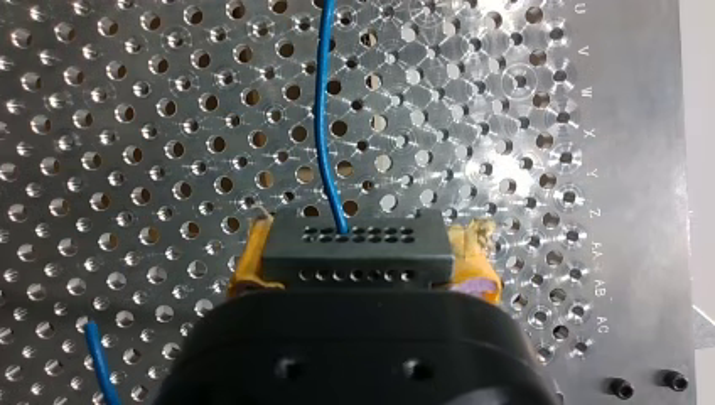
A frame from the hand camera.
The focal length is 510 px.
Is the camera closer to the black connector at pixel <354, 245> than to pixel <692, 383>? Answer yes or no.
Yes.

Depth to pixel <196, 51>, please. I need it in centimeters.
About 25.7cm.

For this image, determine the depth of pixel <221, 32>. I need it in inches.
About 10.2in.

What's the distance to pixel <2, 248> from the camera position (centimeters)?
About 26.8cm.

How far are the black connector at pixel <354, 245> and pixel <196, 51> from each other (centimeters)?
About 18.9cm.

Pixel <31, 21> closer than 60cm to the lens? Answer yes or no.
Yes.

